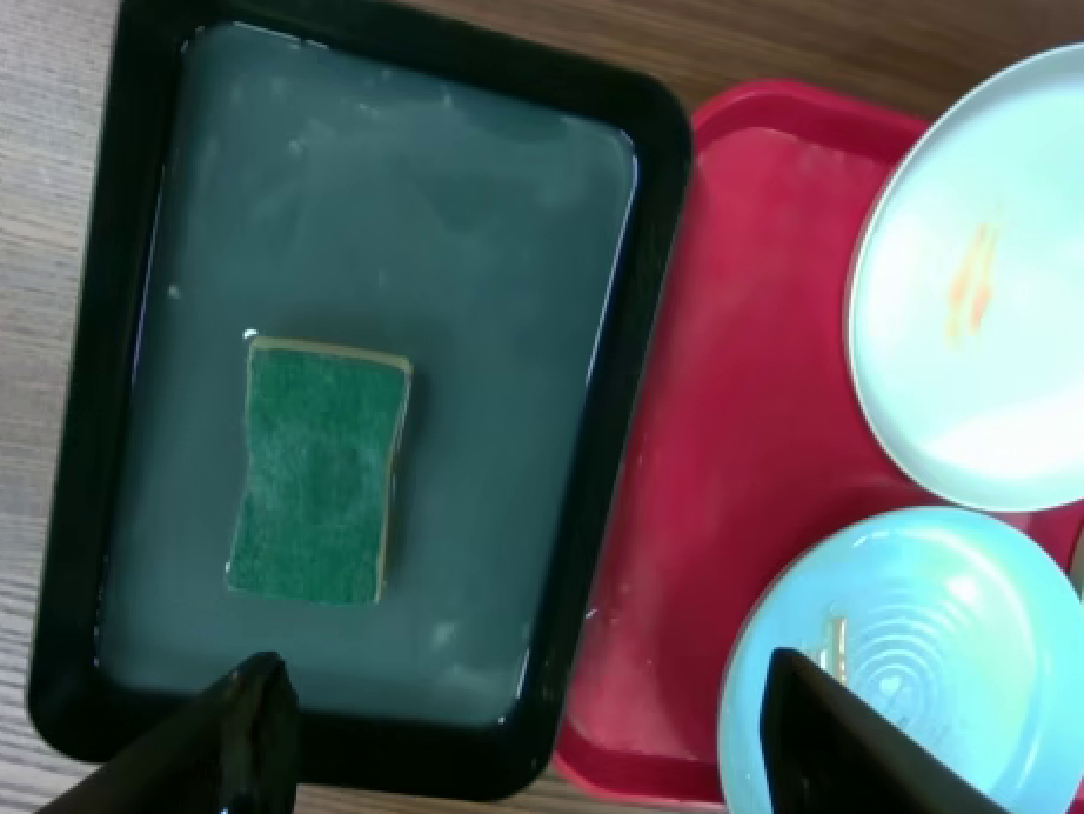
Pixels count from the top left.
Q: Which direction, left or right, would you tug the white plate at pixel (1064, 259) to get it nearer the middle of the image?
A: left
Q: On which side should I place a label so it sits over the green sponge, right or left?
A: left
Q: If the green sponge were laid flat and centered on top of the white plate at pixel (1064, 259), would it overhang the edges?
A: no
